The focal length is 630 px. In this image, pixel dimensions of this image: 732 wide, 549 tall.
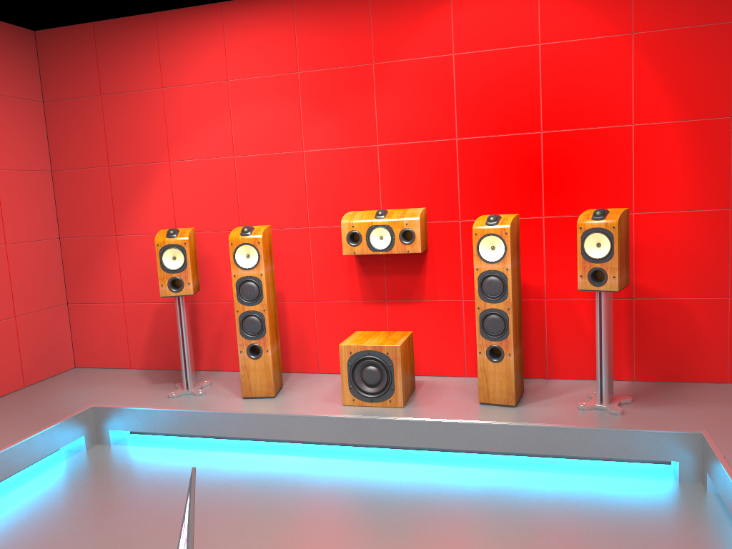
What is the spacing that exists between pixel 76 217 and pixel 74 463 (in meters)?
1.88

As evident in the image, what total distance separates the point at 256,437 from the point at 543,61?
2732 mm

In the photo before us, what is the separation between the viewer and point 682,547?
2502 mm

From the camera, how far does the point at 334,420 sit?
137 inches

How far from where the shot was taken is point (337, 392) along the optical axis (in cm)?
391

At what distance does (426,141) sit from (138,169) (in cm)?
207

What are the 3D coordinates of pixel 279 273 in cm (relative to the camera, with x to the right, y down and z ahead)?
(-59, -1, 431)

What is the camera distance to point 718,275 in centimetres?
358

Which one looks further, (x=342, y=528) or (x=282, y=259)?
(x=282, y=259)

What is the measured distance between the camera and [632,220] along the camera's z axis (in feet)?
12.0

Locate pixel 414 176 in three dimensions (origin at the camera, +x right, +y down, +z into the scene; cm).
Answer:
(31, -62, 397)

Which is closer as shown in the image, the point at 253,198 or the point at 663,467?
the point at 663,467

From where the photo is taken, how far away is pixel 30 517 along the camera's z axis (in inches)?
120

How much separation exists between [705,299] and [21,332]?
441 cm

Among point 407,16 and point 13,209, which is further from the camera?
point 13,209

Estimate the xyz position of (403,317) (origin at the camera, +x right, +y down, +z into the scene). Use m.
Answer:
(0.24, 0.28, 4.12)

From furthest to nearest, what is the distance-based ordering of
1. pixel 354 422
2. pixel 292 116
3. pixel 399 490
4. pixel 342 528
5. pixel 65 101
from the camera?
1. pixel 65 101
2. pixel 292 116
3. pixel 354 422
4. pixel 399 490
5. pixel 342 528

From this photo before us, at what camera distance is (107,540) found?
2.81m

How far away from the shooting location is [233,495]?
125 inches

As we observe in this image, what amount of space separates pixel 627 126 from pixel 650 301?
39.9 inches

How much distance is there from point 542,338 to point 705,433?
3.66 ft

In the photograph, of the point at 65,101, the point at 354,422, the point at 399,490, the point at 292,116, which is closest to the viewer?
the point at 399,490

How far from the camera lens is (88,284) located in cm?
475
